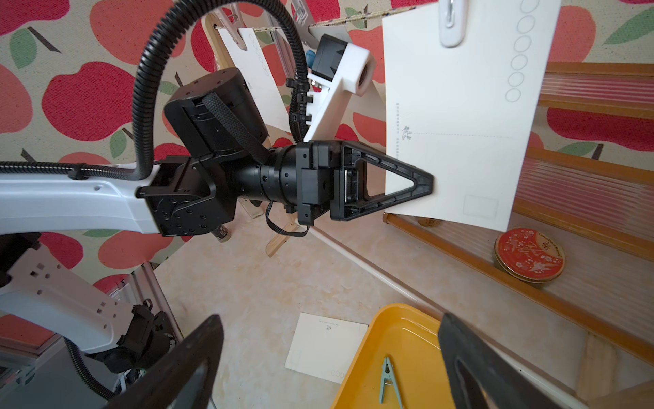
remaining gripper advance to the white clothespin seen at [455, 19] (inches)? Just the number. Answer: 4.4
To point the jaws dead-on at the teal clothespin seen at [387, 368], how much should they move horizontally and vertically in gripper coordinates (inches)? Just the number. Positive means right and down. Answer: [3.8, 12.7]
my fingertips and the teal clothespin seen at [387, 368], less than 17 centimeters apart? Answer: No
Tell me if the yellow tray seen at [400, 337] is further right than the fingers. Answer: Yes
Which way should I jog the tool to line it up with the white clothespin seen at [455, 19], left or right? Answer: right
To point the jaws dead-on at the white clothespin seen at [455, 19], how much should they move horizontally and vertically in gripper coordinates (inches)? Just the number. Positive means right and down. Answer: [3.1, -4.6]
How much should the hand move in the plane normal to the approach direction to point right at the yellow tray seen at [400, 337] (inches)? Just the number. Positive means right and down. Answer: [5.0, 11.8]
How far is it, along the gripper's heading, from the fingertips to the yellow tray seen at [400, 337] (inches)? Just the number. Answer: 7.8
